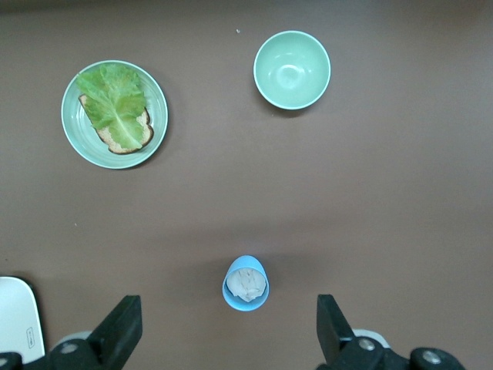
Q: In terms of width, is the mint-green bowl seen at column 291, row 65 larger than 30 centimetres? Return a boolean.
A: false
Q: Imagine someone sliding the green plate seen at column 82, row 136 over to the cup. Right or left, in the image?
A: right
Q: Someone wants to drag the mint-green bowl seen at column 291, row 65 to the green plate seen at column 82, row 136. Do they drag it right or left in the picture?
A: left
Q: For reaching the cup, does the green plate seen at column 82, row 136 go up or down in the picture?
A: down
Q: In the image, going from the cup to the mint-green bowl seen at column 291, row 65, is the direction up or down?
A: up
